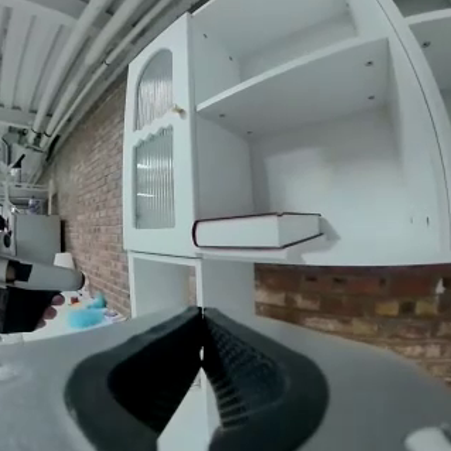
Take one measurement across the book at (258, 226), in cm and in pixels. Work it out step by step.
Physical size: about 5.6 cm
Edges: (258, 214), (258, 250)
Size in the image = 250 - 214 = 36 px
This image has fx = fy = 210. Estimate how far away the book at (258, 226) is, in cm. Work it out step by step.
Depth = focal length * physical size / size in the image = 210 * 5.6 / 36 = 32.7 cm
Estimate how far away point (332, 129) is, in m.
0.472
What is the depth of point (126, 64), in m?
1.378
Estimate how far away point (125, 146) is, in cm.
63.0
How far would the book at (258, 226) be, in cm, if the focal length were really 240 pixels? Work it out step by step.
Depth = focal length * physical size / size in the image = 240 * 5.6 / 36 = 37.3 cm
